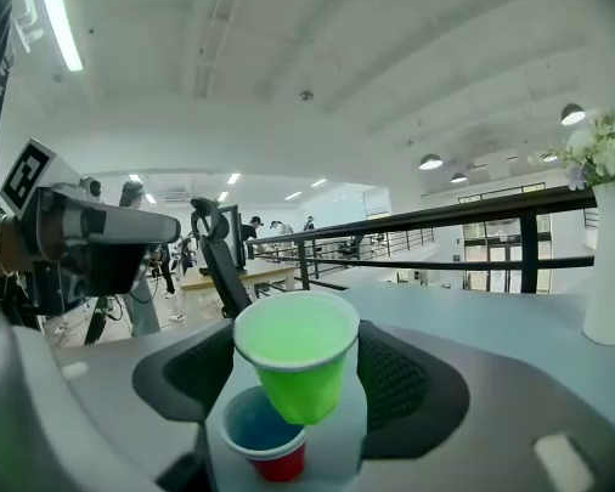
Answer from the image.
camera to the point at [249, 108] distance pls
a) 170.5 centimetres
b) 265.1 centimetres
b
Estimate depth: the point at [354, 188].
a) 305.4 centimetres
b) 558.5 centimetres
b
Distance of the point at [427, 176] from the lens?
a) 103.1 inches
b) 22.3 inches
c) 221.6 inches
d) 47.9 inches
c
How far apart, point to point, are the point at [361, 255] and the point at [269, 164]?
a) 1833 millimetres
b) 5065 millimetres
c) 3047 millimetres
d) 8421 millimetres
c
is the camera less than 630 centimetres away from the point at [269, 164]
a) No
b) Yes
b
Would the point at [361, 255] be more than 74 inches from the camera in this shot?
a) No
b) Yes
b
